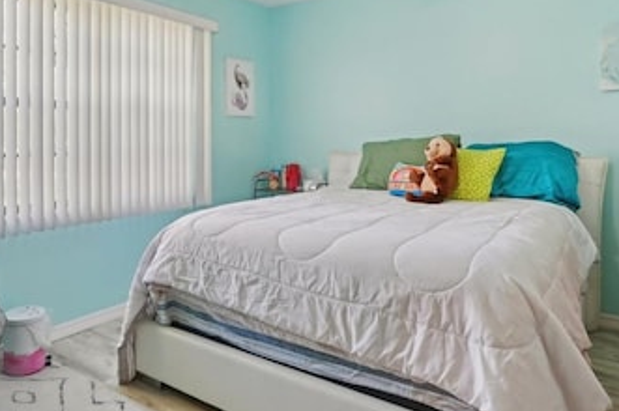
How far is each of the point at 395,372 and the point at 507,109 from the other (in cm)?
250

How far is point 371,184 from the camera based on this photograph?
345 centimetres

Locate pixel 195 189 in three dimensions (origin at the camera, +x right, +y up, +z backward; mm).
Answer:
(-892, 130, -3677)

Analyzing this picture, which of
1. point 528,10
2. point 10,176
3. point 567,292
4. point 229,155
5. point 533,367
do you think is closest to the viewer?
point 533,367

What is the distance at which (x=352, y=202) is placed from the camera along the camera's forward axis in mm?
2803

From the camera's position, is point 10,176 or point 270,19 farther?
point 270,19

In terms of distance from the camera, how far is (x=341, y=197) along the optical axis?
10.1 feet

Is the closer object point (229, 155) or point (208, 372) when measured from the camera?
point (208, 372)

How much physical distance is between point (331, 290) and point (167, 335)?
87cm

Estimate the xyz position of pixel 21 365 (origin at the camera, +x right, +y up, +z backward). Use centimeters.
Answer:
(-141, -77, -230)

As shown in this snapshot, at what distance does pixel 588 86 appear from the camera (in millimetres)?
3379

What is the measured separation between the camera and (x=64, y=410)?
6.82ft

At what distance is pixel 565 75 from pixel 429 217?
5.87 ft

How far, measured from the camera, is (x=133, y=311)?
87.8 inches

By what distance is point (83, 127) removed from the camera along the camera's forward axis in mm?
2738

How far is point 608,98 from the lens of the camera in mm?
3340

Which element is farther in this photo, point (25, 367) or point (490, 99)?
point (490, 99)

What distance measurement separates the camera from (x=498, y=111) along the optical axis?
3.64m

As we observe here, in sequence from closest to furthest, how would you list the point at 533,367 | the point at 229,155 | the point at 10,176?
the point at 533,367 → the point at 10,176 → the point at 229,155

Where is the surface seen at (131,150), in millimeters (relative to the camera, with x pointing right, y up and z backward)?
(-1199, 369, -3112)

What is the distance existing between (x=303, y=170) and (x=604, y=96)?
86.0 inches

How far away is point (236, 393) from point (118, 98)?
1.94 metres

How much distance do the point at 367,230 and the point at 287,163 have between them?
2670mm
